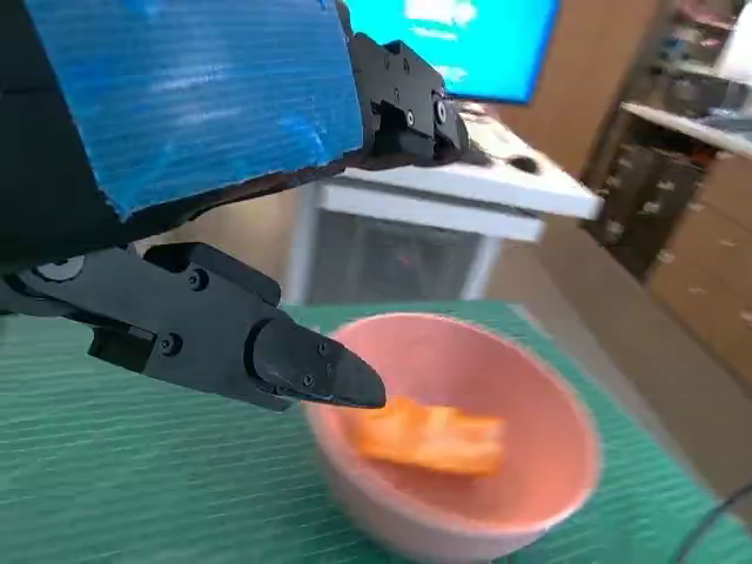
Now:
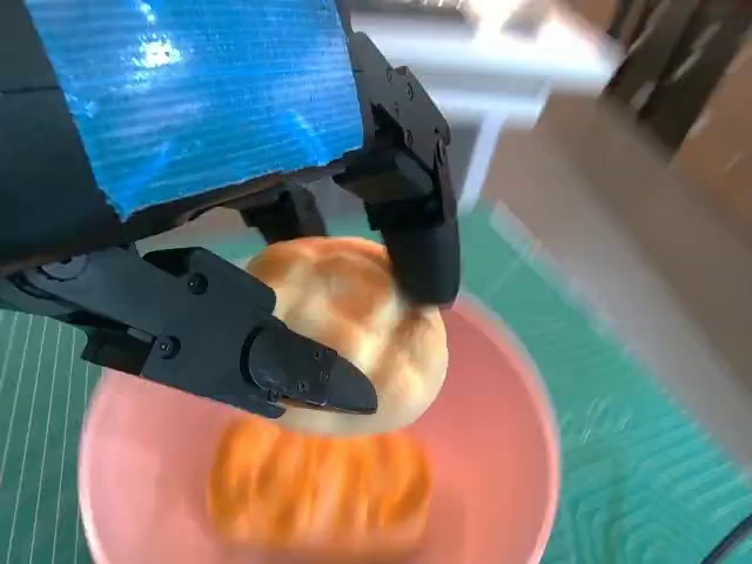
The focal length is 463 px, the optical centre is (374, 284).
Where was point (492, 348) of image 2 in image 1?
[538, 373]
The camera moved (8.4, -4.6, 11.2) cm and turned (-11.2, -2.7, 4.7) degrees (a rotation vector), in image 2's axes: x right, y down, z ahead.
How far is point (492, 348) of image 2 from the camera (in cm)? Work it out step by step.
Same point in image 1: (538, 373)
Lens distortion: small
Corrected for the turn = (538, 373) rotated by (11.2, 2.7, -4.7) degrees = (563, 268)
Disparity in y = 268 - 348 = -80 px
Pixels from centre = 268 - 284 = -16 px
Depth = (focal length * move down - pixels from centre * move ahead) / disparity = (463 * (-4.6) - (-16) * 11.2) / (-80) = (-2129.8 - (-179.2)) / (-80) = -1950.6 / (-80) = 24.4 cm
